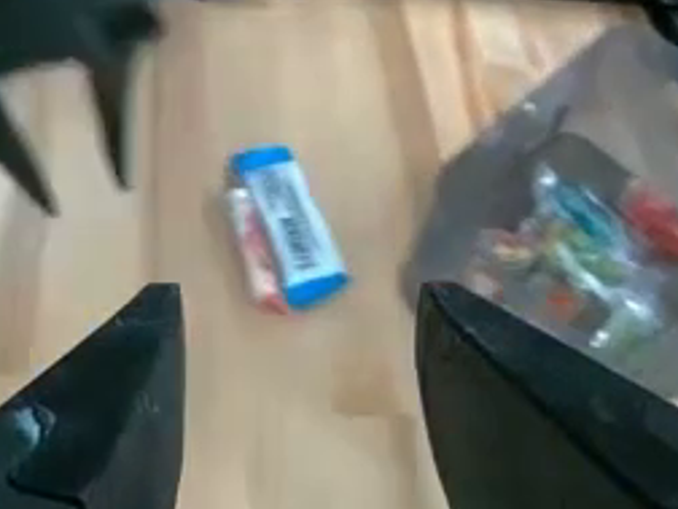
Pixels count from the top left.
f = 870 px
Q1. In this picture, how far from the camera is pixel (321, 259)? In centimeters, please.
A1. 44.2 cm.

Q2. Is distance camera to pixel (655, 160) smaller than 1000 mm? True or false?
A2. True.

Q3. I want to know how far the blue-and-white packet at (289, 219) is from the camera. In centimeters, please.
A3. 45.0 cm.

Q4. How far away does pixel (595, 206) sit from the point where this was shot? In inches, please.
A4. 19.8 in.

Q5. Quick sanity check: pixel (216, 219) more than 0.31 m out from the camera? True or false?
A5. True.

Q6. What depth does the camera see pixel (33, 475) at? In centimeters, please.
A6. 6.1 cm.

